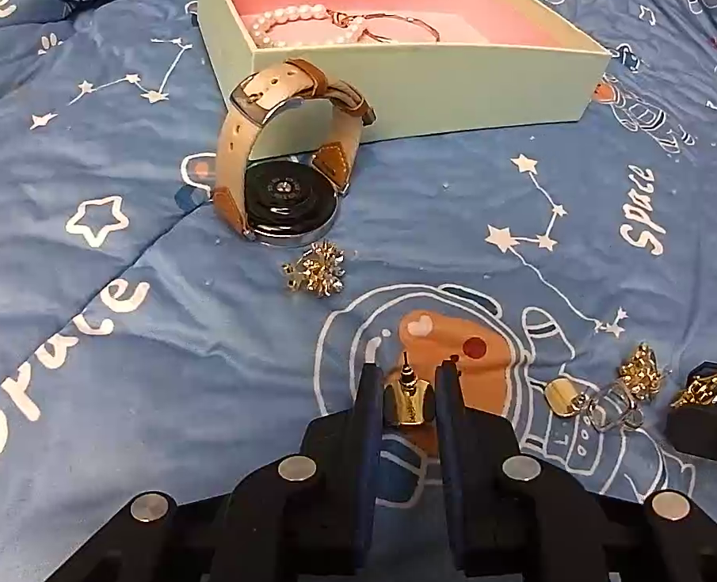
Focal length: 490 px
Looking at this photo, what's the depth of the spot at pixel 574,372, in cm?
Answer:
Looks like 14.7 cm.
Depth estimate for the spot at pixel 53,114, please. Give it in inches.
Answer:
Around 6.9 in.
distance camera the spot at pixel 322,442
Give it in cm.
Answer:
Approximately 9.4 cm.
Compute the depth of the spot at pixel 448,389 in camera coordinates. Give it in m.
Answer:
Maybe 0.108 m.
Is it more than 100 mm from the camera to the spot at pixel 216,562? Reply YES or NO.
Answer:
NO
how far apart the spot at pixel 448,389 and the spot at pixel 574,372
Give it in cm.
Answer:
approx 6.4 cm
